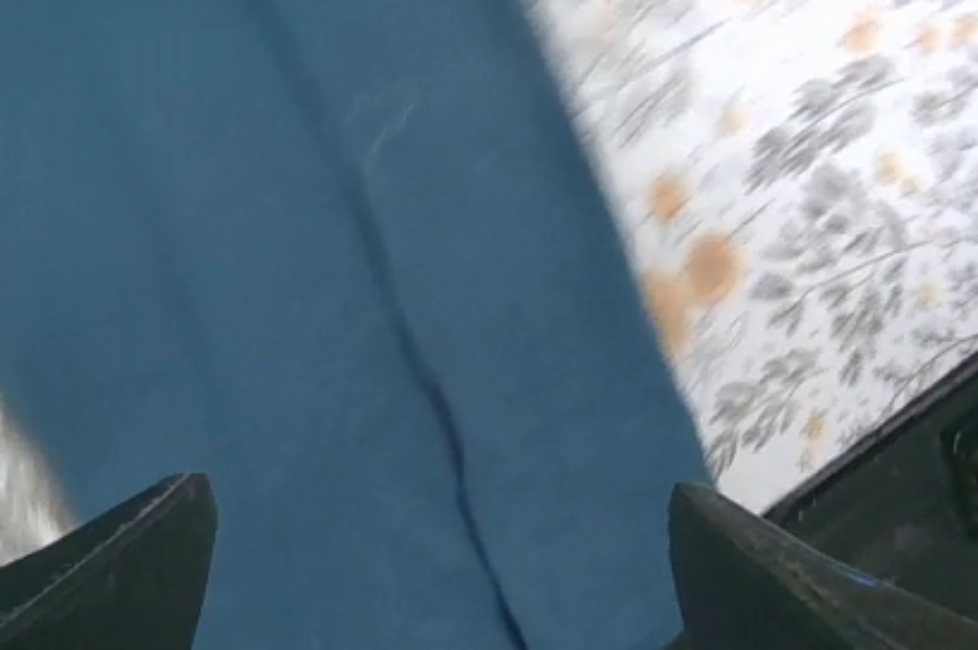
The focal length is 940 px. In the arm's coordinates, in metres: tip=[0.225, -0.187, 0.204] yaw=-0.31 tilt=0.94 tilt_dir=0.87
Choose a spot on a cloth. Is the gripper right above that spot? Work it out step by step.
Cloth: pixel (99, 53)
Spot straight below the gripper: (186, 420)
Gap right in the picture ≈ -0.028 m
Gap up in the picture ≈ 0.113 m
Picture right, in the arm's axes = (cos(yaw), sin(yaw)) = (cos(-0.31), sin(-0.31)) = (0.952, -0.305)
Picture up, in the arm's axes = (-sin(yaw), cos(yaw)) = (0.305, 0.952)
Move = gap right * picture right + gap up * picture up = -0.028 * (0.952, -0.305) + 0.113 * (0.305, 0.952) = (0.008, 0.116) m
New position = tip + move = (0.225, -0.187) + (0.008, 0.116) = (0.233, -0.071) m
Length of the move = sqrt(0.008^2 + 0.116^2) = 0.116 m
Lined up (within 0.02 m)? 0.116 >= 0.02, so no
